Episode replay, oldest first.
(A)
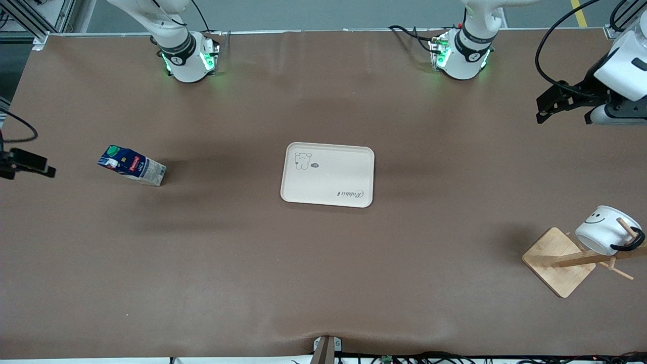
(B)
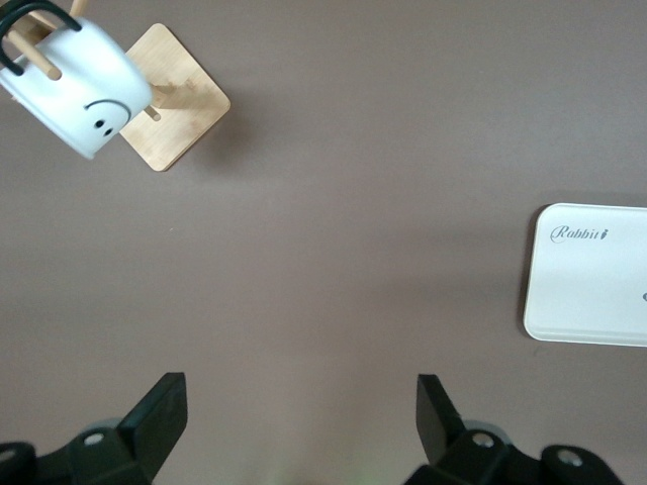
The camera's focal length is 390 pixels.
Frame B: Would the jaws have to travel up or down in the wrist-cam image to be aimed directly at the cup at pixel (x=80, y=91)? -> up
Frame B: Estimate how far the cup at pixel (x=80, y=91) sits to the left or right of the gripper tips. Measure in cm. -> left: 19.4 cm
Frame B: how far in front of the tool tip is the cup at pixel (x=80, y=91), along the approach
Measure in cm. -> 17.2 cm
